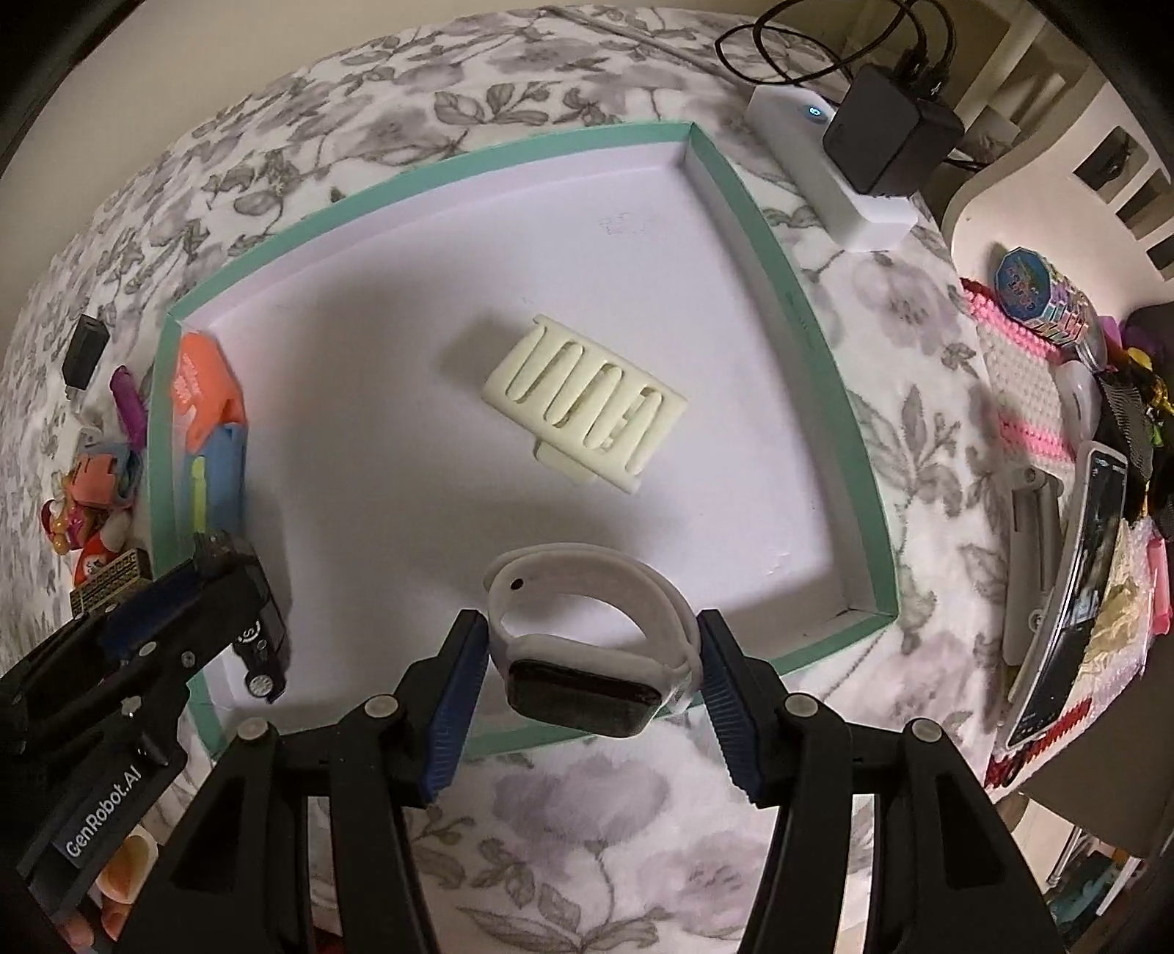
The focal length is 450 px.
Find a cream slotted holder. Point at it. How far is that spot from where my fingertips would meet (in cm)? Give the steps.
Where the fingertips would meet: at (588, 629), depth ≈ 12.9 cm
Cream slotted holder: at (585, 413), depth ≈ 11.6 cm
Ahead = object depth − fingertip depth = 11.6 − 12.9 = -1.3 cm
Right of the fingertips ≈ -0.1 cm
Down from the fingertips ≈ -6.0 cm
Straight-line distance = √(ahead² + right² + down²) = √((-1.3)² + (-0.1)² + (-6.0)²) = 6.1 cm
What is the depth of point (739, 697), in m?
0.080
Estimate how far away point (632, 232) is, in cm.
17.2
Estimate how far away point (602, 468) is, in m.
0.116
